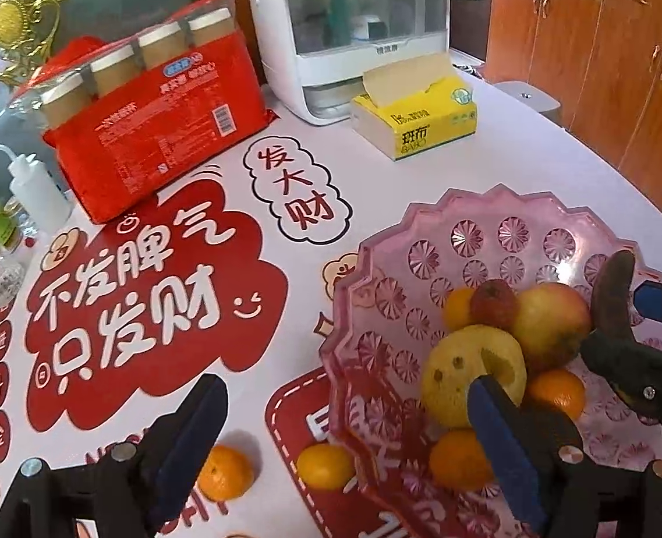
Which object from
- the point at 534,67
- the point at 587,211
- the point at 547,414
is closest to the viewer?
the point at 547,414

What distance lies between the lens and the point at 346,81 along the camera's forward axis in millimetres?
407

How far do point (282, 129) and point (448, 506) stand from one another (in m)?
0.47

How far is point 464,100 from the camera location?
384 millimetres

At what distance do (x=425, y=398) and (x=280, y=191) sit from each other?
27.8 centimetres

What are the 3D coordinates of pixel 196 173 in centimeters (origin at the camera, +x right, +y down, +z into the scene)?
(-17.7, -12.6, 43.8)

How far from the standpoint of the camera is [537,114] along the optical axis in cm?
45.7

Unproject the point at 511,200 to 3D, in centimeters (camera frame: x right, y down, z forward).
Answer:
(14.6, -5.8, 26.2)

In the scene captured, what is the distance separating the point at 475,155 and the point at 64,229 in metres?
0.58

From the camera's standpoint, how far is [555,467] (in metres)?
0.06

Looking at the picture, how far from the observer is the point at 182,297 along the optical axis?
319 mm

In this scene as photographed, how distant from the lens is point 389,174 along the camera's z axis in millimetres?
390

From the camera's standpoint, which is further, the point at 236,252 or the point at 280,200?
the point at 280,200

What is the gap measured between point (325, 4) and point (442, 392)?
1.353 ft

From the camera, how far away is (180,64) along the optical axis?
345 mm

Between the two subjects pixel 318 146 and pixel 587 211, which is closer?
pixel 587 211

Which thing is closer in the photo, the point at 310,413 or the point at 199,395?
the point at 199,395

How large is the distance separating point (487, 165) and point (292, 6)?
0.29 metres

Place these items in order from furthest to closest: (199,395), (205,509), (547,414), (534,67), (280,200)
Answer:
(534,67), (280,200), (205,509), (547,414), (199,395)

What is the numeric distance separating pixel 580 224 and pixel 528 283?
0.228 ft

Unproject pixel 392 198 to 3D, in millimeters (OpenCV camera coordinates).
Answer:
(63, -74, 366)

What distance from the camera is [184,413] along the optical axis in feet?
0.29

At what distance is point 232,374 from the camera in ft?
0.88
